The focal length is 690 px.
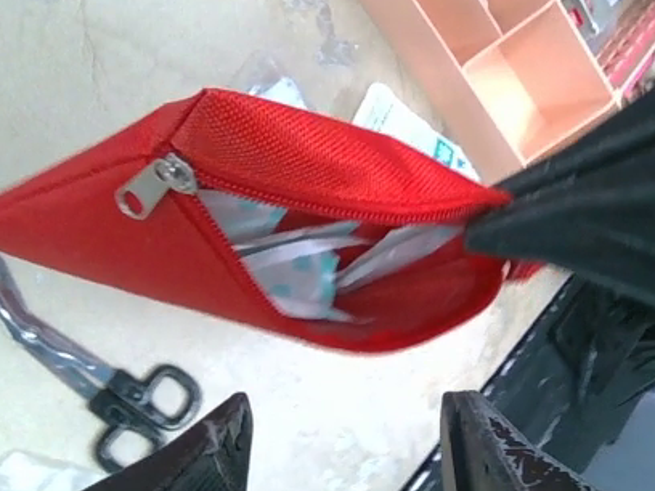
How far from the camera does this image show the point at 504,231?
0.206 metres

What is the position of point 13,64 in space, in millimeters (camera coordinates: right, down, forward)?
(-156, -90, 367)

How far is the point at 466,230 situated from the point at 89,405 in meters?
0.232

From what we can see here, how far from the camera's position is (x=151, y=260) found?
0.650 feet

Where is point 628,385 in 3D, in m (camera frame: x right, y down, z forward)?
(0.249, 0.116, 0.543)

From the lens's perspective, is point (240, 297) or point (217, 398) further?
point (217, 398)

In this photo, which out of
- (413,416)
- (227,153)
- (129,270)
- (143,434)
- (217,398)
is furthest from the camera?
(413,416)

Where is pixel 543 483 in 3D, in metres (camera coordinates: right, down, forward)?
(0.030, 0.033, 0.092)

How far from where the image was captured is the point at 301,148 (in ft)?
0.560

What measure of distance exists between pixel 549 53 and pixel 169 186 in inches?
14.88

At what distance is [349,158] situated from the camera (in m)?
0.178

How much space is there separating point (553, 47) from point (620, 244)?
0.316 metres

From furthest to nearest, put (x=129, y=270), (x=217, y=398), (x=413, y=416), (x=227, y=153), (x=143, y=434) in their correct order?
(x=413, y=416) > (x=217, y=398) > (x=143, y=434) > (x=129, y=270) > (x=227, y=153)

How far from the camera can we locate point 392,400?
0.446m

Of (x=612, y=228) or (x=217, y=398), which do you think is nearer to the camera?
(x=612, y=228)

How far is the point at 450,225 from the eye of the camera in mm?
210

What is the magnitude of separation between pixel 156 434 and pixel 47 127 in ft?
0.549

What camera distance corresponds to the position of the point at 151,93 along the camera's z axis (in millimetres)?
399

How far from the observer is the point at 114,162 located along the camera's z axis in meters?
0.180

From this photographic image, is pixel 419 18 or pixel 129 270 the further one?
pixel 419 18

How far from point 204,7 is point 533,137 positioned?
24.8cm

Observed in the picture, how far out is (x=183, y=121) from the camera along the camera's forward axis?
16.6 centimetres

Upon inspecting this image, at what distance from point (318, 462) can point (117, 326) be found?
0.471ft
